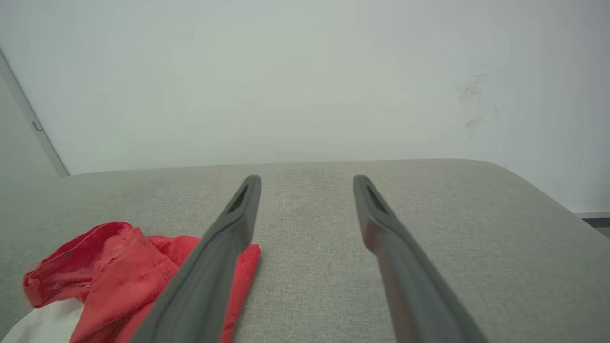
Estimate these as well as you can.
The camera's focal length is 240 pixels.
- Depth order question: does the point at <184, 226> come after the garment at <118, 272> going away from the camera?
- Yes
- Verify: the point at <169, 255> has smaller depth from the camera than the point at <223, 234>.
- No
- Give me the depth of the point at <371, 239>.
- 3.3 inches
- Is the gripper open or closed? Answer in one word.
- Open
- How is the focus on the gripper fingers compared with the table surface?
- Fingers blurry, table sharper
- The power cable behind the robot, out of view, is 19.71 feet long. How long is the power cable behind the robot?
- The power cable is 19.71 feet long.
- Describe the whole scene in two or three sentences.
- A grey, finely speckled tabletop stands in front of a plain pale wall with a few faint scuff marks. A crumpled red cloth lies at the lower left, with part of something white beneath it. Two dark gripper fingers reach in from the bottom of the view.
